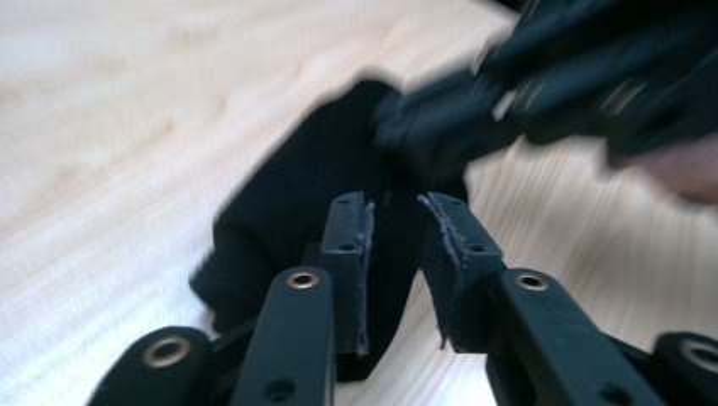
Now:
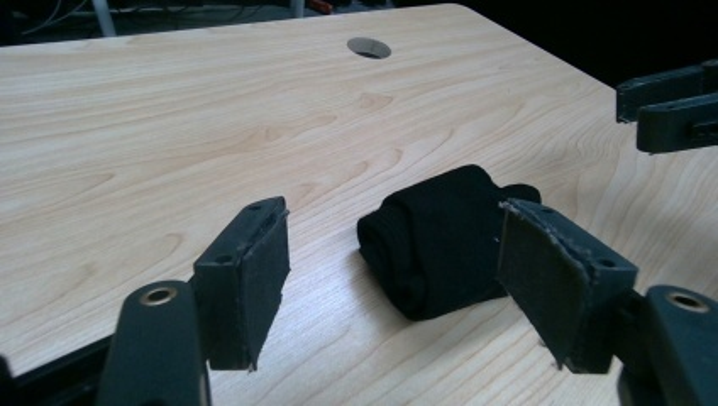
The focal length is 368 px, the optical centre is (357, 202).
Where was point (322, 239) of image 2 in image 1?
[80, 253]
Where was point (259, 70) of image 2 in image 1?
out of view
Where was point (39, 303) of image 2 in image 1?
out of view
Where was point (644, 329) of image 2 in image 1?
on the gripper
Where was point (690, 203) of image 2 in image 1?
hidden
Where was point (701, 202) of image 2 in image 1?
hidden
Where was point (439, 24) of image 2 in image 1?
out of view
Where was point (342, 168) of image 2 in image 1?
[128, 135]
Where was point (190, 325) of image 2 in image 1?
on the gripper
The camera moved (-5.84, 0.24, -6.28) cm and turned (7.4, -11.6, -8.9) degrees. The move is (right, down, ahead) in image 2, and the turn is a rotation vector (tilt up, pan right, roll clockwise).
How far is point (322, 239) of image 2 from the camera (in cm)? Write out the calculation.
Same point in image 1: (80, 253)
Lens distortion: small
With the camera's turn undone = (80, 253) rotated by (-7.4, 11.6, 8.9) degrees = (171, 259)
Shift in x = 171 - 322 = -151 px
Pixels from centre = 171 - 357 = -186 px
Depth = (focal length * move right - pixels from centre * move ahead) / shift = (368 * (-5.84) - (-186) * (-6.28)) / (-151) = (-2149.12 - 1168.08) / (-151) = -3317.2 / (-151) = 22.0 cm
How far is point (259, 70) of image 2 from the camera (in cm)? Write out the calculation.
Same point in image 1: out of view, so can't triangulate
Estimated depth: about 33.2 cm
